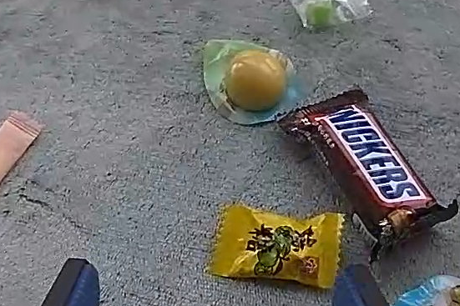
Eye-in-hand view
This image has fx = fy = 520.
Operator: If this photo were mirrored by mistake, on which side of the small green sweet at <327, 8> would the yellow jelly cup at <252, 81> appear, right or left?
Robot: right
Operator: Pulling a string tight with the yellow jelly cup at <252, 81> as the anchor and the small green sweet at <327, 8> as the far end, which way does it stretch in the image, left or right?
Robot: right
